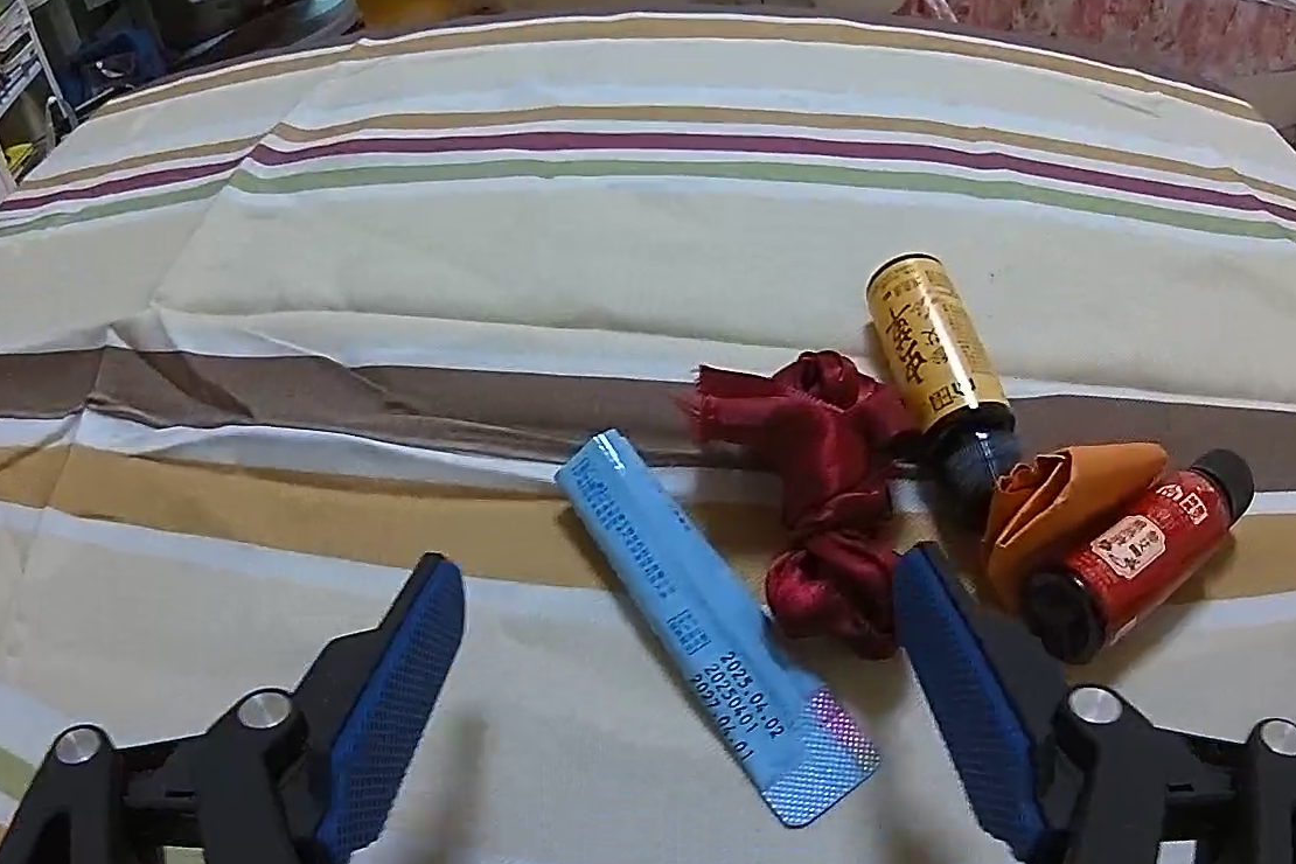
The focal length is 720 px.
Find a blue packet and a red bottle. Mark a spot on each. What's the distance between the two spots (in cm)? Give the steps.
Blue packet: pixel (709, 618), depth ≈ 13.5 cm
Red bottle: pixel (1141, 554), depth ≈ 12.1 cm
Difference across the image ≈ 8.9 cm
Depth difference = 13.5 - 12.1 = 1.4 cm
Straight-line distance = √(difference across the image² + depth difference²) = √(8.9² + 1.4²) = 9.0 cm
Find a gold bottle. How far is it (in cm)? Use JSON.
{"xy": [936, 349], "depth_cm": 16.1}
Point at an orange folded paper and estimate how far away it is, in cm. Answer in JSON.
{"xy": [1071, 489], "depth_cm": 11.9}
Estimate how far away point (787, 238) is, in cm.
21.9
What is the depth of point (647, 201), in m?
0.233
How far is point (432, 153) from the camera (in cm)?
25.9
